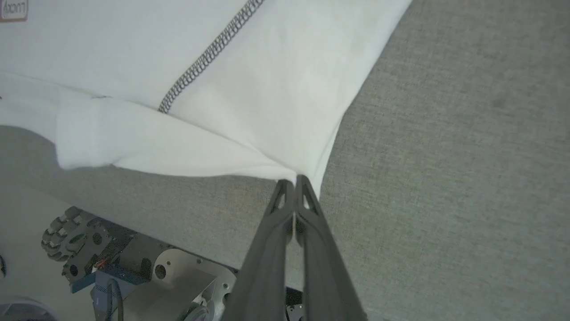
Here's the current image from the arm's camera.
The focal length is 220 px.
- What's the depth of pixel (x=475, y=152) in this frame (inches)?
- 4.0 in
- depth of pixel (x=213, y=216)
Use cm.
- 13.5 cm
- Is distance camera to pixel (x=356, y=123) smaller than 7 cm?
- no
